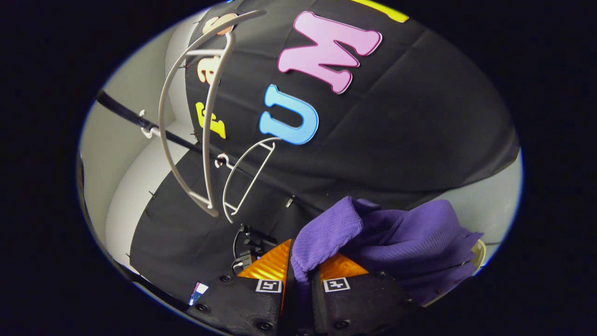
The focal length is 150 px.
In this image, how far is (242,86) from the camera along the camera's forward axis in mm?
550

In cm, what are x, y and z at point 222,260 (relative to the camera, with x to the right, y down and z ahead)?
(-59.5, 77.4, 84.2)

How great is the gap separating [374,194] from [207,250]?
127.9cm

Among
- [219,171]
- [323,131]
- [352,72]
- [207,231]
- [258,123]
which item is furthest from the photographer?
[219,171]

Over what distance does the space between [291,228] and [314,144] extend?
78.5 cm

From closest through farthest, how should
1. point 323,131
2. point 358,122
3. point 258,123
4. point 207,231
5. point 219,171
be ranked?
1. point 358,122
2. point 323,131
3. point 258,123
4. point 207,231
5. point 219,171

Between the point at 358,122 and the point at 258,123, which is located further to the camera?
the point at 258,123

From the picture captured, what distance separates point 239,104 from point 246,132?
19.9 cm

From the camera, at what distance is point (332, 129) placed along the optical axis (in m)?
0.573

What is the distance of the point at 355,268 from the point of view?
7.5 centimetres

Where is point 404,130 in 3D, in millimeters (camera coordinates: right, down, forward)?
(387, -174, 432)

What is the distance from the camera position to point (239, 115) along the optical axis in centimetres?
71.2

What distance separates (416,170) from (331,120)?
1.535ft

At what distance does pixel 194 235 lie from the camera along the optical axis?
864 millimetres

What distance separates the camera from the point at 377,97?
0.390 m

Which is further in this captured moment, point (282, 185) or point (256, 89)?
point (282, 185)

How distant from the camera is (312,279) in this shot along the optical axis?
73 mm

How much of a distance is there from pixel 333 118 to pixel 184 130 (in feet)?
7.263

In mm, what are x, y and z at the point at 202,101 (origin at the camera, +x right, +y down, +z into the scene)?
(-639, -528, 720)

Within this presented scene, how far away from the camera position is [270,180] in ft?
3.689

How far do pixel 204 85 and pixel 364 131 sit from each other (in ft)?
2.993

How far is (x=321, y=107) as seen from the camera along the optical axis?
0.511 meters

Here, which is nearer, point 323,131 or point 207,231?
point 323,131
